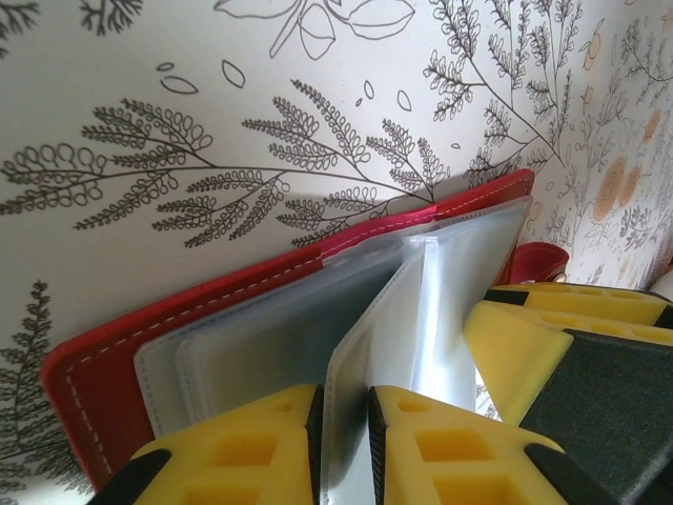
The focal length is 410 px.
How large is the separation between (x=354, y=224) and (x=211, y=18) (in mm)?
58

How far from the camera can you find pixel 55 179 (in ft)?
0.205

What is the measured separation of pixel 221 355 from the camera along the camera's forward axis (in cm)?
8.7

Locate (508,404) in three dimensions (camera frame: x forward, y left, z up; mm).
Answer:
(124, -51, -46)

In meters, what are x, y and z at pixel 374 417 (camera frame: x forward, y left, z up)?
(0.081, -0.007, -0.032)

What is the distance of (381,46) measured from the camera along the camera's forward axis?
9.4 centimetres

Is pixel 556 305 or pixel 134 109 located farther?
pixel 556 305

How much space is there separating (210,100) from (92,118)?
2.0cm

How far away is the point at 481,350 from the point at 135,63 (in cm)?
12.9

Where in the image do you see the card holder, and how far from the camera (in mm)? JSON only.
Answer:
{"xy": [100, 362], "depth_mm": 74}

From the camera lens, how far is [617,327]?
0.397 ft

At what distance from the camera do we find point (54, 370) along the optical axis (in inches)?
2.72

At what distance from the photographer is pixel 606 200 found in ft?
0.809

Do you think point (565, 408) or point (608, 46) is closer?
point (565, 408)

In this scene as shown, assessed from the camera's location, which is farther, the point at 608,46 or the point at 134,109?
the point at 608,46

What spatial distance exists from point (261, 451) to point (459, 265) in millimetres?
94

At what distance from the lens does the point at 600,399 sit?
11.0 centimetres

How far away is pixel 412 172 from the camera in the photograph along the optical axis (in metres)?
0.117
